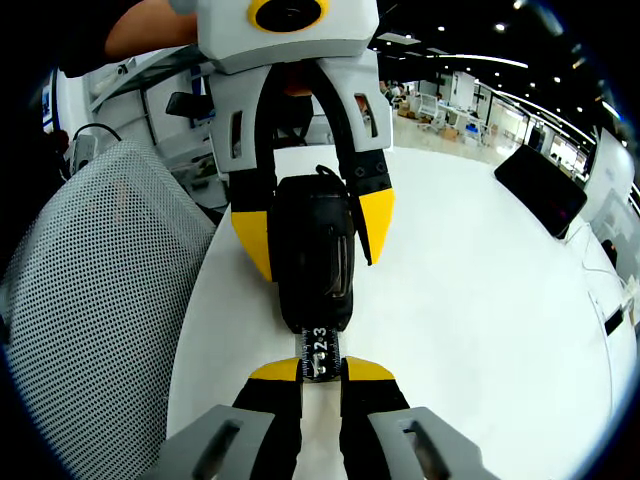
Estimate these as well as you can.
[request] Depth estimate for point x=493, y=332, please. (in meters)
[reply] 0.129
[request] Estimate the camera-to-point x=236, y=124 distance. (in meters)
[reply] 0.094
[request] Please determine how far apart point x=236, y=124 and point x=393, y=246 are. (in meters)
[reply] 0.171
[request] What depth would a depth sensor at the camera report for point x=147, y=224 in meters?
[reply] 0.154
